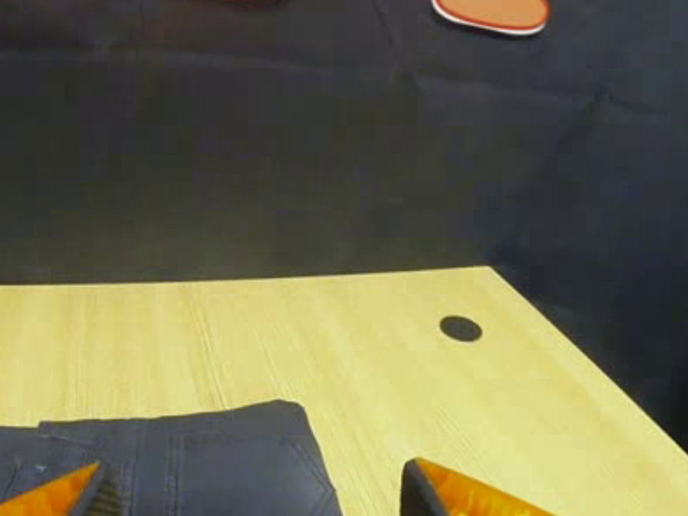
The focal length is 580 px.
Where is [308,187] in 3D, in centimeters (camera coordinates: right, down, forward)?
(-4.0, -9.3, 65.8)

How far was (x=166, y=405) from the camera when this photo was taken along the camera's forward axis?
490 millimetres

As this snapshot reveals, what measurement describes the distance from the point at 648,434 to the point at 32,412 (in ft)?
2.09

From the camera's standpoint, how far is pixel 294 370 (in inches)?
22.51

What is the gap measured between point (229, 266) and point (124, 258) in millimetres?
133

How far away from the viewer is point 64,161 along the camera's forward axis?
0.54 metres

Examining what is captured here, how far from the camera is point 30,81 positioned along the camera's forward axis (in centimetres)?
47.6

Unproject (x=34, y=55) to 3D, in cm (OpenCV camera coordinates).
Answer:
(-29.6, -22.7, 46.1)

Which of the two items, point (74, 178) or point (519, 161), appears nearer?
point (74, 178)

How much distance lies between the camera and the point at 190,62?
20.33 inches

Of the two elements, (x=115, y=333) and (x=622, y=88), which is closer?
(x=115, y=333)

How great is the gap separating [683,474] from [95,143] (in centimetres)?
74.3

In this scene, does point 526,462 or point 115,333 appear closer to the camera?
point 526,462

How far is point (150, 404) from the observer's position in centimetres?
48.9

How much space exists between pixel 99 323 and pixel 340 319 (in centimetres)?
28.2

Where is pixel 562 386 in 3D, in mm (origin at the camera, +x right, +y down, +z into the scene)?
(257, 167, 610)

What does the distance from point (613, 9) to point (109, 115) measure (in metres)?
0.64

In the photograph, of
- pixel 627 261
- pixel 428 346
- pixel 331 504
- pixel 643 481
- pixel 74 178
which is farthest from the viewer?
pixel 627 261

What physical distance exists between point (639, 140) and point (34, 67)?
801mm

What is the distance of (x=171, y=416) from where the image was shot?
45.5cm

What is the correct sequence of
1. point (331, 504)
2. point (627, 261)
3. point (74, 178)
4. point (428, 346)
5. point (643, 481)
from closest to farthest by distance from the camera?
point (331, 504), point (643, 481), point (74, 178), point (428, 346), point (627, 261)

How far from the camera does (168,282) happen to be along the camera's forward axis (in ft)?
2.26

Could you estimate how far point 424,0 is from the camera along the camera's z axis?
21.44 inches
